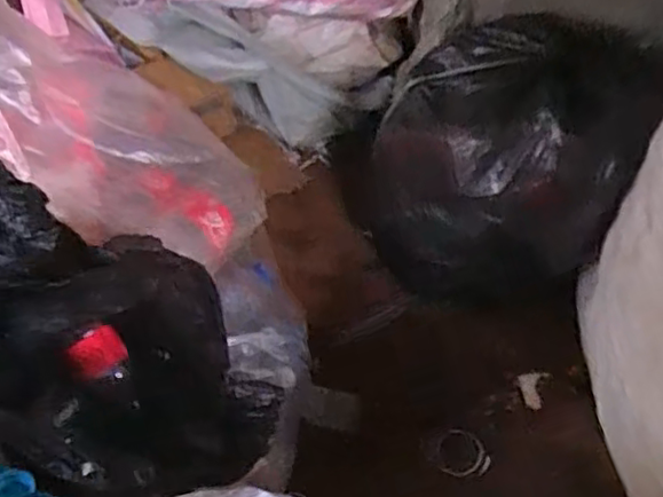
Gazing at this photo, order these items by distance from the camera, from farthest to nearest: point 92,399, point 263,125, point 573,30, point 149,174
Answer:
point 263,125 > point 573,30 > point 149,174 > point 92,399

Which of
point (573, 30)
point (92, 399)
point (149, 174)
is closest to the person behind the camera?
point (92, 399)

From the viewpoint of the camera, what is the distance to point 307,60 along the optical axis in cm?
136.6

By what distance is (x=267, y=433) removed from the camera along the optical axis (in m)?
0.865

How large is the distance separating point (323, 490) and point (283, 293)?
31.6 cm

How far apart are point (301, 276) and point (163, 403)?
1.528ft

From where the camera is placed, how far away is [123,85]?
3.193 feet

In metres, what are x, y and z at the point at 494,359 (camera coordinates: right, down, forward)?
(0.264, 0.182, 1.181)

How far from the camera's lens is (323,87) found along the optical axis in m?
1.414

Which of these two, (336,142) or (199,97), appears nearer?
(199,97)

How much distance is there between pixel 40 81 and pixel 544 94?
0.687m

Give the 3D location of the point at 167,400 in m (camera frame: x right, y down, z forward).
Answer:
(-0.199, 0.185, 0.862)

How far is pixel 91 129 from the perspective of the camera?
36.50 inches

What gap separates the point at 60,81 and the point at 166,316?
0.317 metres

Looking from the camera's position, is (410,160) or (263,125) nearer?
(410,160)

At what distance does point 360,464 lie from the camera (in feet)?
3.661

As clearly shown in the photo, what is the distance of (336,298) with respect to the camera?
1245 millimetres

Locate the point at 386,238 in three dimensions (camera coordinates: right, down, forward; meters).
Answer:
(0.089, -0.013, 1.201)

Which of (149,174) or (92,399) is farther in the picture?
(149,174)

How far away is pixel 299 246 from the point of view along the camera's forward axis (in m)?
1.300

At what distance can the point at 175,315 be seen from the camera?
847 millimetres

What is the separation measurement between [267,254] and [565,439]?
535 mm

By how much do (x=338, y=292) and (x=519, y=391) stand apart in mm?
340
